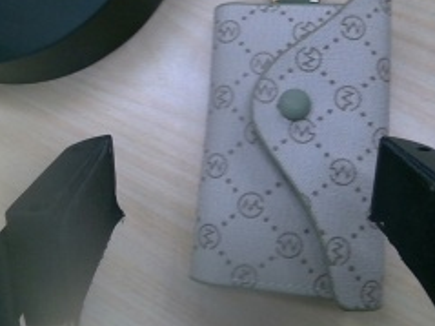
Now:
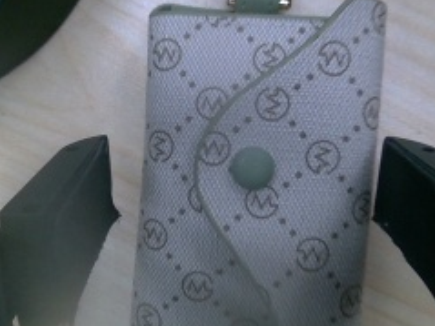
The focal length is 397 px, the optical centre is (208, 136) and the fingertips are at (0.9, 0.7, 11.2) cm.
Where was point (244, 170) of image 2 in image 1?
[288, 105]
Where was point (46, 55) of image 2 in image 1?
[134, 45]
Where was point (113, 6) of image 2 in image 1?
[186, 10]
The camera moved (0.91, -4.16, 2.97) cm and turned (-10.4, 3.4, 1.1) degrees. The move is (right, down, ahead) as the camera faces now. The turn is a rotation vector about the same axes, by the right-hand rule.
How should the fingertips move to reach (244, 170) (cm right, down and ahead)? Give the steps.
Same point in image 1: (288, 105)
Lens distortion: small
Without the rotation = (288, 105) rotated by (10.4, -3.4, -1.1) degrees = (264, 30)
Shift in y = 30 - 170 = -140 px
Pixels from centre = 30 - 136 = -106 px
Depth = (focal length × move down - pixels from centre × move ahead) / shift = (397 × (-4.16) - (-106) × 2.97) / (-140) = (-1651.52 - (-314.82)) / (-140) = -1336.7 / (-140) = 9.5 cm
Right of the camera = (x - centre x) × depth / focal length = (244 - 208) × 9.5 / 397 = 0.9 cm
Down from the camera = (y - centre y) × depth / focal length = (170 - 136) × 9.5 / 397 = 0.8 cm
From the fingertips = (right, down, depth) - fingertips = (0.9, 0.8, 9.5) - (0.9, 0.7, 11.2) = (0.0, 0.1, -1.7) cm
Would closing now pinch that exact spot? yes
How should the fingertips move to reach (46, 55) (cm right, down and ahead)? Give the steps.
Same point in image 1: (134, 45)
Lens distortion: small
Without the rotation = (134, 45) rotated by (10.4, -3.4, -1.1) degrees = (101, -35)
Shift in y = -35 - 55 = -90 px
Pixels from centre = -35 - 136 = -171 px
Depth = (focal length × move down - pixels from centre × move ahead) / shift = (397 × (-4.16) - (-171) × 2.97) / (-90) = (-1651.52 - (-507.87)) / (-90) = -1143.65 / (-90) = 12.7 cm
Right of the camera = (x - centre x) × depth / focal length = (46 - 208) × 12.7 / 397 = -5.2 cm
Down from the camera = (y - centre y) × depth / focal length = (55 - 136) × 12.7 / 397 = -2.6 cm
From the fingertips = (right, down, depth) - fingertips = (-5.2, -2.6, 12.7) - (0.9, 0.7, 11.2) = (-6.1, -3.3, 1.5) cm
Would closing now pinch that exact spot? no
